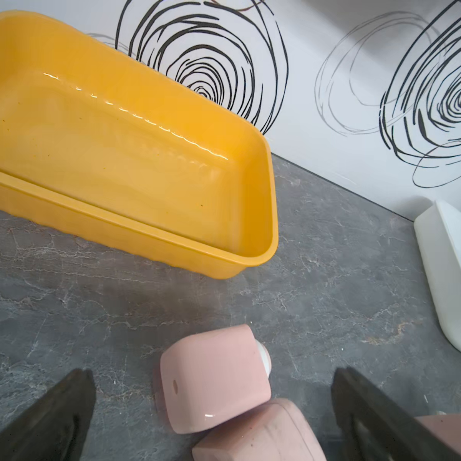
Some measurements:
to get to the glossy yellow plastic tray @ <46, 128>, which way does the gripper go and how far on each axis
I need it in centimetres.

Left by 20.0 cm, up by 5.2 cm and forward by 26.9 cm.

